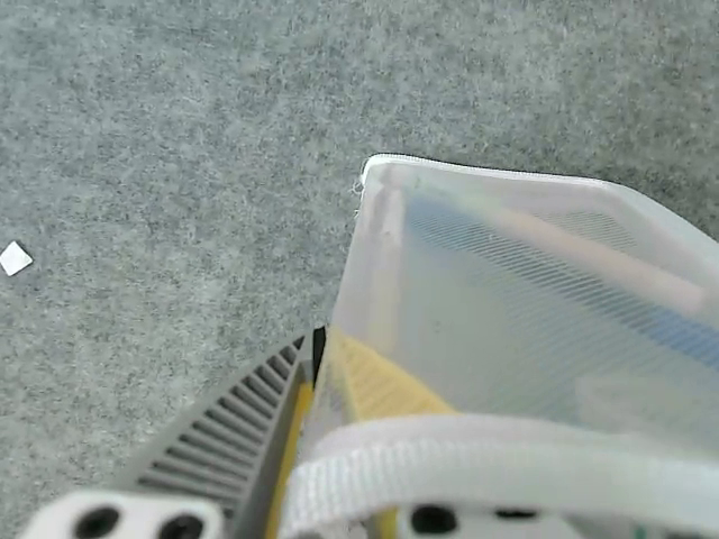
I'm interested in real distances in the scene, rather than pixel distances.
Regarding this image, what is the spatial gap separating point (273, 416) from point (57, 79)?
22.9cm

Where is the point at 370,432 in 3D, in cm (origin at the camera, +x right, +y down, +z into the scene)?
(0.3, 2.3, 7.1)

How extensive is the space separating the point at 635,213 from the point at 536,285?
50 millimetres

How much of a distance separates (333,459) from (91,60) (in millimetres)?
239

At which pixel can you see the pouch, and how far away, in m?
(504, 325), 0.178 m

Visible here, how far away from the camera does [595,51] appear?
25.2 cm

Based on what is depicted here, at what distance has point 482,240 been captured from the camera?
0.633ft

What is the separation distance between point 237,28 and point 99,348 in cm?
17.1

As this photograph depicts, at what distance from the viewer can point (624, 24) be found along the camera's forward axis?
0.250m

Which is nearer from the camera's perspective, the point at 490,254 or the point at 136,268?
the point at 490,254

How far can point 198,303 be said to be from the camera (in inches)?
10.22

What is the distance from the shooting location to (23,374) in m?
0.260

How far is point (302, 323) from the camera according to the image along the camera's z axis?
0.265 m

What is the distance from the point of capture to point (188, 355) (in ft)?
0.863

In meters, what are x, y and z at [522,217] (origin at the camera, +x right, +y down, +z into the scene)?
(0.068, -0.018, 0.198)

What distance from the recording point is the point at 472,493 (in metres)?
0.061

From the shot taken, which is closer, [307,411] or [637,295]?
[307,411]

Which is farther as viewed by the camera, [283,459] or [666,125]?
[666,125]
